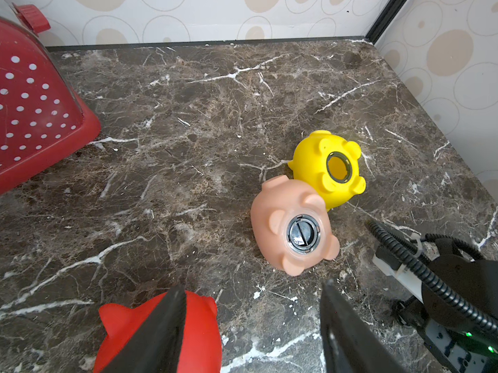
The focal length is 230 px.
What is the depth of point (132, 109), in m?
0.406
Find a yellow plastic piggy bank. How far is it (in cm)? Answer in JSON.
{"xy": [324, 163], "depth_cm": 33.4}
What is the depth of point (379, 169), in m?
0.487
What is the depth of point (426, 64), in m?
0.660
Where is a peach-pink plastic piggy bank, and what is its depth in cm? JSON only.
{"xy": [295, 238], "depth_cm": 27.8}
